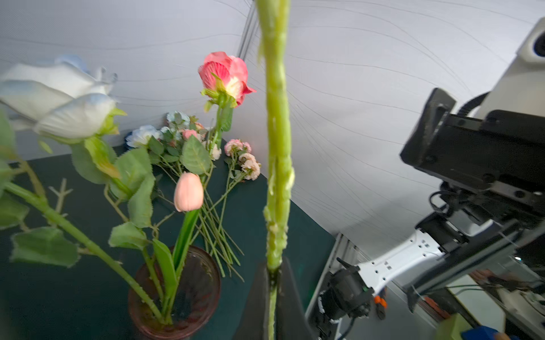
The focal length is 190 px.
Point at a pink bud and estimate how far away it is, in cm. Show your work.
Pixel: (188, 193)
Opposite edges: (188, 172), (188, 210)
Apparent size = 210 - 172 = 38 px
Real size ≈ 4.3 cm
Depth = focal length * real size / apparent size = 190 * 4.3 / 38 = 21.5 cm
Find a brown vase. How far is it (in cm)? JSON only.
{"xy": [197, 295], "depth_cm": 24.8}
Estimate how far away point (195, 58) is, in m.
0.676
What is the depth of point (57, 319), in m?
0.306
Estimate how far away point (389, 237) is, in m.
0.669
